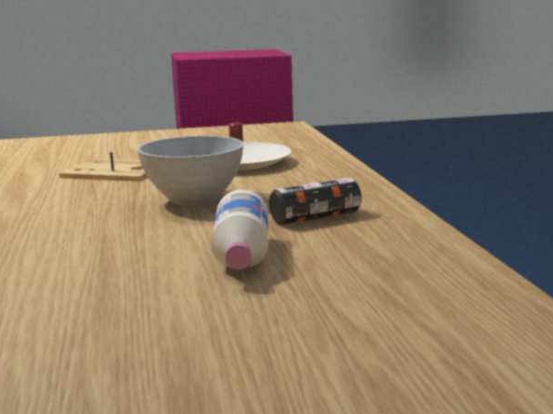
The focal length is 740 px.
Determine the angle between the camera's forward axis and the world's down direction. 74 degrees.
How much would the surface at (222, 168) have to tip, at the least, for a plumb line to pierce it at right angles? 74 degrees.
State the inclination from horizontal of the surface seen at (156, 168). 76 degrees.
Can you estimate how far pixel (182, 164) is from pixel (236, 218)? 26.0 cm.
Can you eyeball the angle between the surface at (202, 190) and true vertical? 34 degrees.
